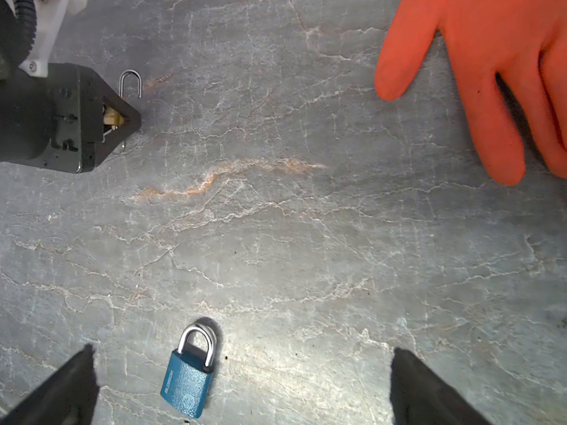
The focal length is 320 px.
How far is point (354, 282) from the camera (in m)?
0.22
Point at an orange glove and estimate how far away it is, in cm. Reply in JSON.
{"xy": [518, 39], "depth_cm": 18.5}
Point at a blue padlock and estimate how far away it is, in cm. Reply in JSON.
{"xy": [189, 380], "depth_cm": 24.7}
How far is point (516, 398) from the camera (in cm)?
18.5
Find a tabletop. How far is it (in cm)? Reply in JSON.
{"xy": [274, 234], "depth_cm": 24.8}
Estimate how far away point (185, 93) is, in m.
0.29
